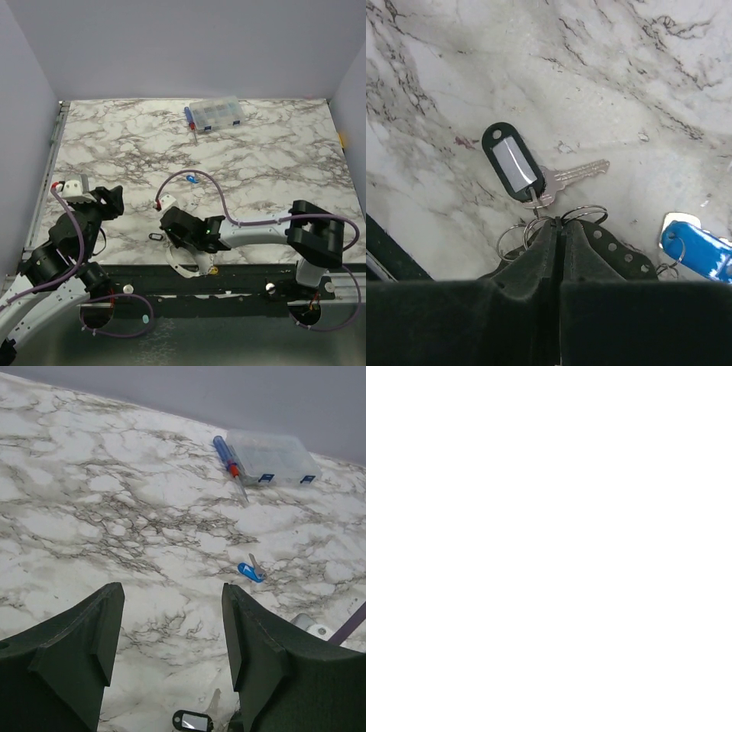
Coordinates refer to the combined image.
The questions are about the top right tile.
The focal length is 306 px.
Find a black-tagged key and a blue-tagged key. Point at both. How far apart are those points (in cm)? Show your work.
Black-tagged key: at (512, 165), depth ≈ 17.3 cm
Blue-tagged key: at (704, 250), depth ≈ 16.7 cm
Difference in the image plane ≈ 11.7 cm
Depth difference = 17.3 − 16.7 = 0.6 cm
Total distance = √(difference in the image plane² + depth difference²) = √(11.7² + 0.6²) = 11.7 cm
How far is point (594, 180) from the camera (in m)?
0.174
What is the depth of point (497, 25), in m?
0.171
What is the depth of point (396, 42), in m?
0.176
